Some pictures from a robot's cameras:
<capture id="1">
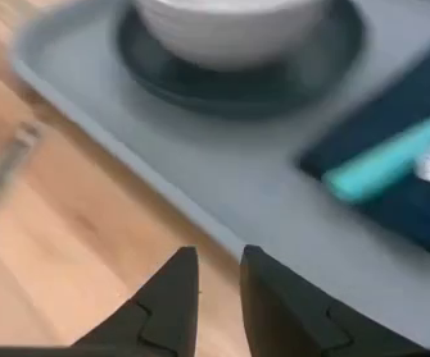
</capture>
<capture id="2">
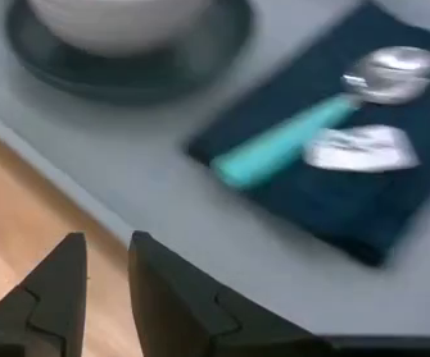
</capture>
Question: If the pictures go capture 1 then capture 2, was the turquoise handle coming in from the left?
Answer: no

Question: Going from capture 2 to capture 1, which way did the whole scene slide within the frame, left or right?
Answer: right

